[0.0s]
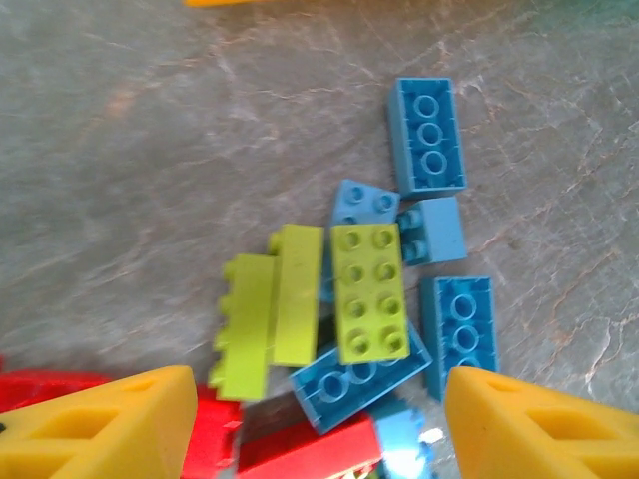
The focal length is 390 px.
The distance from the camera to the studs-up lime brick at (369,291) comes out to 0.181 m.
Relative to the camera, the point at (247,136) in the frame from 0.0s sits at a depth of 0.220 m.
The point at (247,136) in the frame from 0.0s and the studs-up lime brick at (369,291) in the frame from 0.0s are 0.110 m apart.
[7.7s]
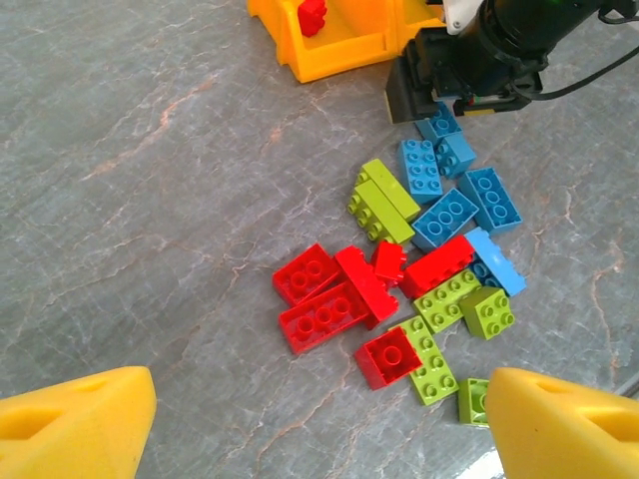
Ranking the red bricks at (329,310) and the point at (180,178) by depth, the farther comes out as the point at (180,178).
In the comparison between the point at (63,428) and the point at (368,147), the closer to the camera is the point at (63,428).
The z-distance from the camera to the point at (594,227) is 0.396 m.
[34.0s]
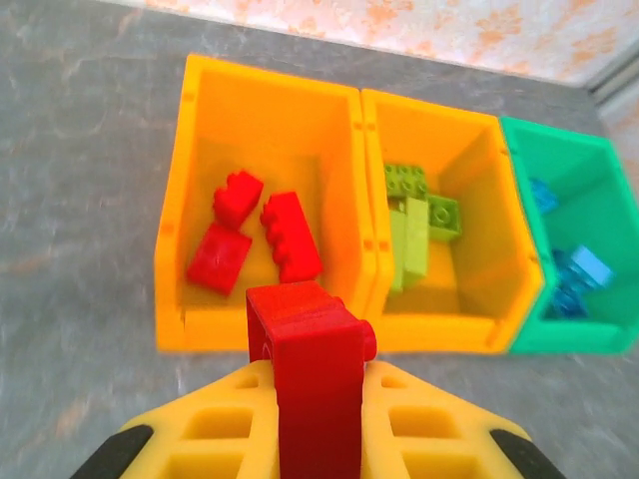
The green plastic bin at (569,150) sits 0.343 m from the camera.
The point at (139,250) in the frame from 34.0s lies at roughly 0.272 m from the camera.
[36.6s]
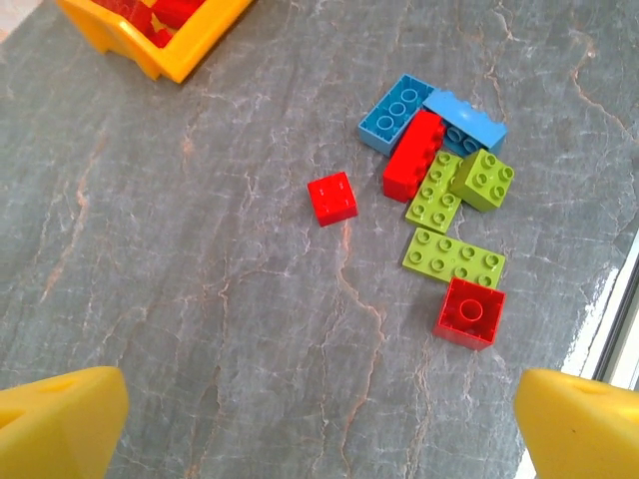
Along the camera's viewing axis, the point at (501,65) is 0.338 m out.
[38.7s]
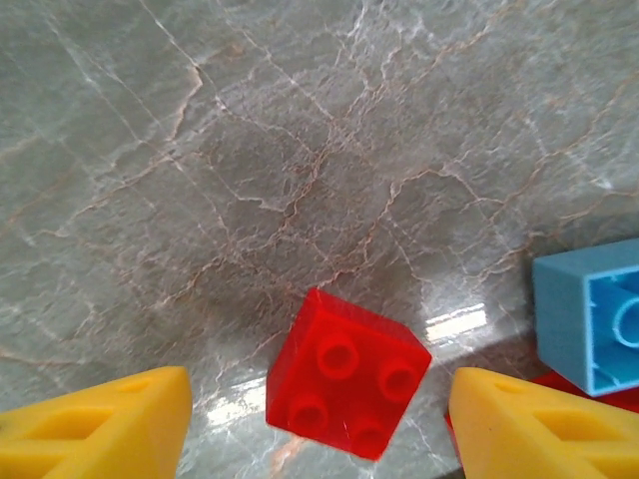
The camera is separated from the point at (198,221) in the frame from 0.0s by 0.209 m.
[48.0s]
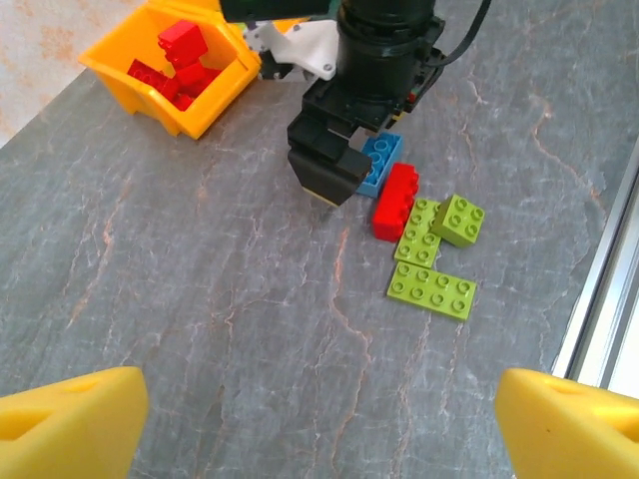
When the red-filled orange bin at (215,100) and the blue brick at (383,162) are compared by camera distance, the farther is the red-filled orange bin.
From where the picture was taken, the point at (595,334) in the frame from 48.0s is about 0.282 m away.
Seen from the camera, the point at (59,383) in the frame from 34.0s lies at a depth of 0.230 m.
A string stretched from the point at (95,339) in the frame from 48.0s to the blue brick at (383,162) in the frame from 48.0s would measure 0.322 m.
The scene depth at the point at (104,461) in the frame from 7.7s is 0.074 m.
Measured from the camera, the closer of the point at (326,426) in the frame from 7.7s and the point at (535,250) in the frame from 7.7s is the point at (326,426) in the frame from 7.7s.
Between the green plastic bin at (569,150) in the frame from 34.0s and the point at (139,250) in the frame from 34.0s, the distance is 0.365 m.
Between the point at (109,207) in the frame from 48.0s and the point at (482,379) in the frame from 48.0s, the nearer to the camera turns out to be the point at (482,379) in the frame from 48.0s.
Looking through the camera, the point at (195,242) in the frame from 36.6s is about 0.330 m away.
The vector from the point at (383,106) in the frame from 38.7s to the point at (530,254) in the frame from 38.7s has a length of 0.061 m.
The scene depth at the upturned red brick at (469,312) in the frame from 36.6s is 0.238 m.
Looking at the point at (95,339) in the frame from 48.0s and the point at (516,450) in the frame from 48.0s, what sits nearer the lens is the point at (516,450) in the frame from 48.0s.
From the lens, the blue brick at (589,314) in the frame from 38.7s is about 0.092 m away.
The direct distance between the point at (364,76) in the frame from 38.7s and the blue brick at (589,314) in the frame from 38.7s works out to 0.080 m.
